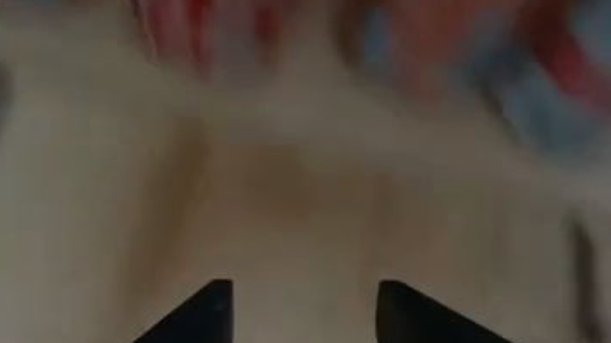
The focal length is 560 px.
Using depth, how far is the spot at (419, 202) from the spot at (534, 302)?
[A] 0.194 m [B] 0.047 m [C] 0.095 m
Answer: C
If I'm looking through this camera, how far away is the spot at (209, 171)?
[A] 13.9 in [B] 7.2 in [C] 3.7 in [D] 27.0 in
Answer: A
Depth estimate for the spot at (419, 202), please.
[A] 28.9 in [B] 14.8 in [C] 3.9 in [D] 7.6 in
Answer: B
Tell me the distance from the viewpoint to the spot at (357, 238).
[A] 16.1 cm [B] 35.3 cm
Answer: B
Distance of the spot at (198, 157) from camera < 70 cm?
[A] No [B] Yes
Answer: B
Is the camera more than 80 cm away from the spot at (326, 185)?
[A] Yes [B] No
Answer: B
